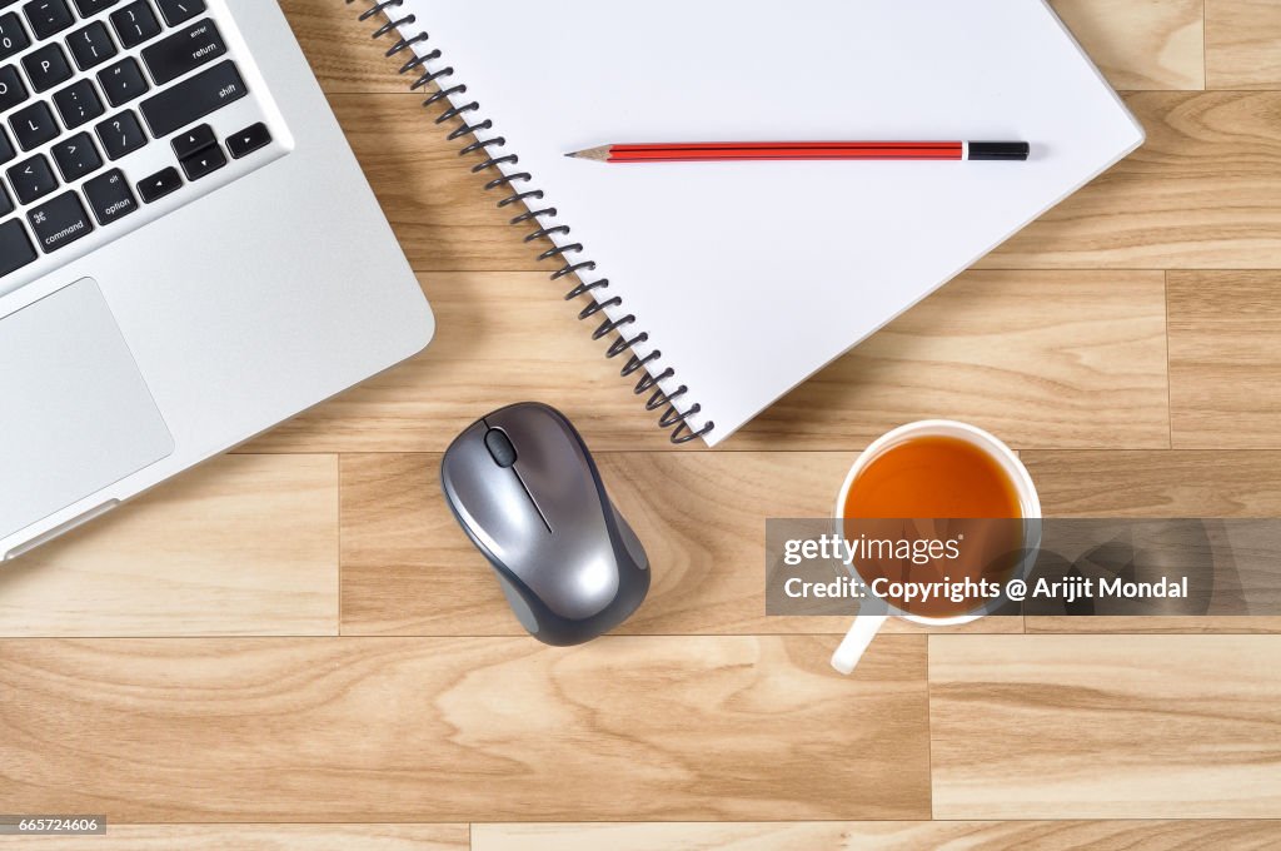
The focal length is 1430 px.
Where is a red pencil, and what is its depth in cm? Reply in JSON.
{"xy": [803, 150], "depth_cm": 55.5}
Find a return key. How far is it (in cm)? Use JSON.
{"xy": [183, 51], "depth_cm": 53.6}
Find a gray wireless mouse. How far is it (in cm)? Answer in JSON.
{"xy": [546, 523], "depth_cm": 53.5}
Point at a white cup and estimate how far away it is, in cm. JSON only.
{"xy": [872, 453], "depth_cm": 55.6}
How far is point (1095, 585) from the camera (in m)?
0.586
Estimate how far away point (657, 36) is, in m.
0.565
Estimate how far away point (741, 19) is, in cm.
56.5
